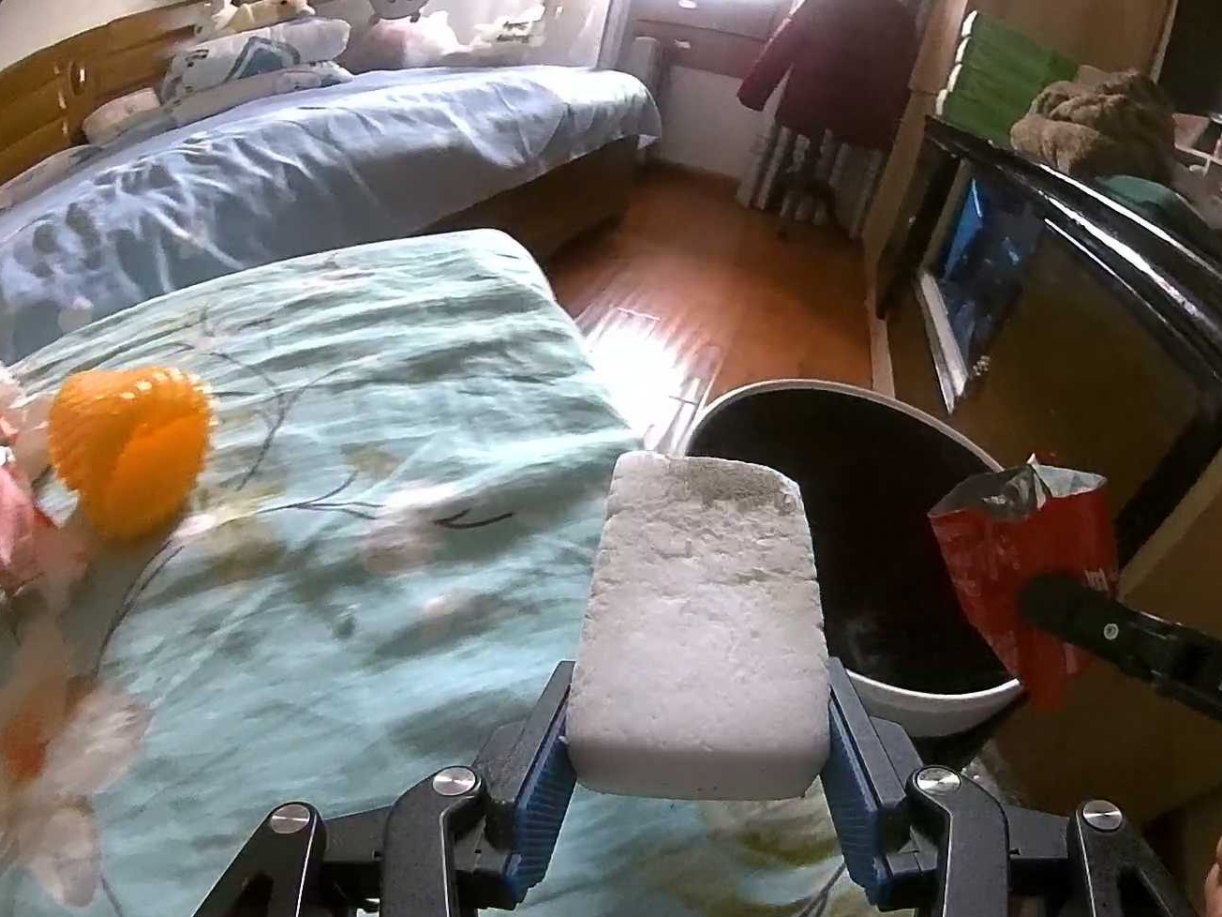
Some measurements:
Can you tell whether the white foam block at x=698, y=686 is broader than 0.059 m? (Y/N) N
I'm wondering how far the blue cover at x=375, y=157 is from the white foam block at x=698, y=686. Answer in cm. 79.6 cm
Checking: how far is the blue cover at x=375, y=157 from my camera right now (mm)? 552 mm
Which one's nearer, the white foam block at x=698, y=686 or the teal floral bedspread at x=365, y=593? The white foam block
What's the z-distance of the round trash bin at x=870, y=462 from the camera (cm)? 33.8 cm
